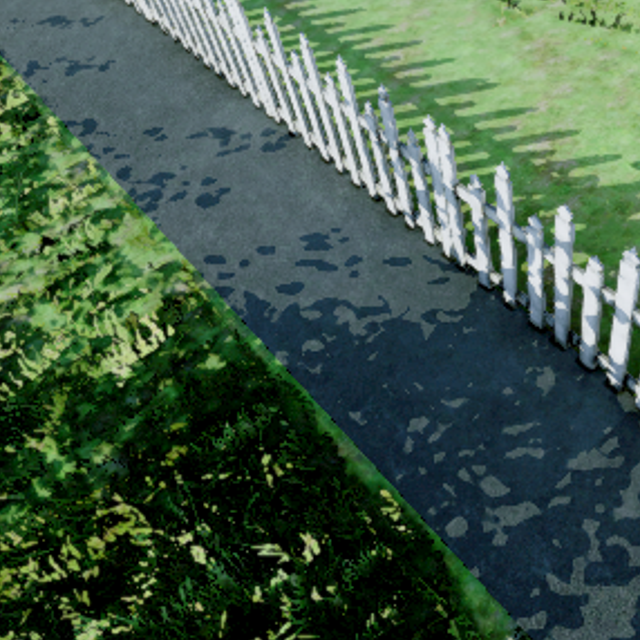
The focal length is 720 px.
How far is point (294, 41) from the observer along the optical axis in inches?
249

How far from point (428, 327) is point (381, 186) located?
1.13m

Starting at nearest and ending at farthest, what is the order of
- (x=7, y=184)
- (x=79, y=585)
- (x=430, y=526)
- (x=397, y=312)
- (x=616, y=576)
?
(x=616, y=576) → (x=430, y=526) → (x=79, y=585) → (x=397, y=312) → (x=7, y=184)

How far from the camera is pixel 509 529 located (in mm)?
3453

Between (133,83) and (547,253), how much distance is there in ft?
14.4

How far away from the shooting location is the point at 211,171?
219 inches

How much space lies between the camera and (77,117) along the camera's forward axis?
634 cm

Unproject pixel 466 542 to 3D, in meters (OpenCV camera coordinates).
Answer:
(0.73, 1.06, 3.48)

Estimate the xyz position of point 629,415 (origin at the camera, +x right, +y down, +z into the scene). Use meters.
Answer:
(1.64, 0.51, 3.59)

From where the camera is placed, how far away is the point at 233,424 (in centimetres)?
425

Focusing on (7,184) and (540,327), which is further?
(7,184)

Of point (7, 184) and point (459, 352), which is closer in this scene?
point (459, 352)

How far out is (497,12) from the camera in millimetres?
5837

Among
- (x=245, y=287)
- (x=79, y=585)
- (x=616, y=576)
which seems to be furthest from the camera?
(x=245, y=287)

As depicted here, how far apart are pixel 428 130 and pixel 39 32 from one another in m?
5.12

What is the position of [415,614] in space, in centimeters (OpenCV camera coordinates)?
(46, 134, 339)

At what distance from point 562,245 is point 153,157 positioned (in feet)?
11.8

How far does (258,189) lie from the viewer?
532 cm

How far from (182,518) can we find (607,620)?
2137 millimetres

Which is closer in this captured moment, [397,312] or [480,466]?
[480,466]

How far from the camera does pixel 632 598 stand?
312 centimetres

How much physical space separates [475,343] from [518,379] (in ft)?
1.13

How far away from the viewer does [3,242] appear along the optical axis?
565 centimetres
